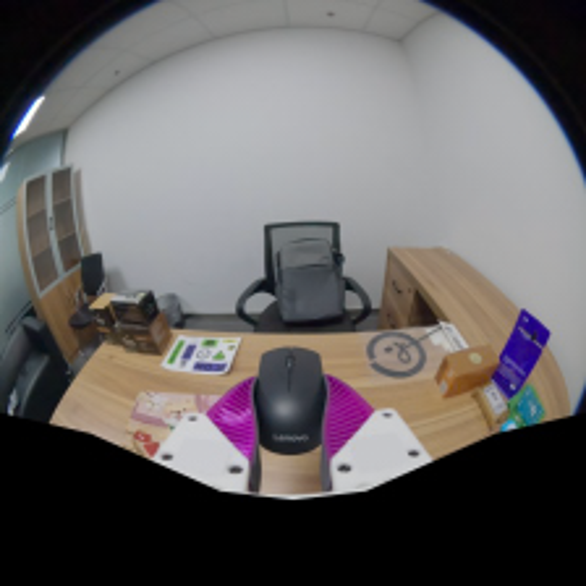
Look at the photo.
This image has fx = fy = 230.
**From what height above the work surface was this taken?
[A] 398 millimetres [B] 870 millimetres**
A

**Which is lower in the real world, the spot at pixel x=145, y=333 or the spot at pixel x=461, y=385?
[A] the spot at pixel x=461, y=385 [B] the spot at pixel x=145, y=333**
A

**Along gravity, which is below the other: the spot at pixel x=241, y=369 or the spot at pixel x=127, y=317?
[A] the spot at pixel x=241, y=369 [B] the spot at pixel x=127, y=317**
A

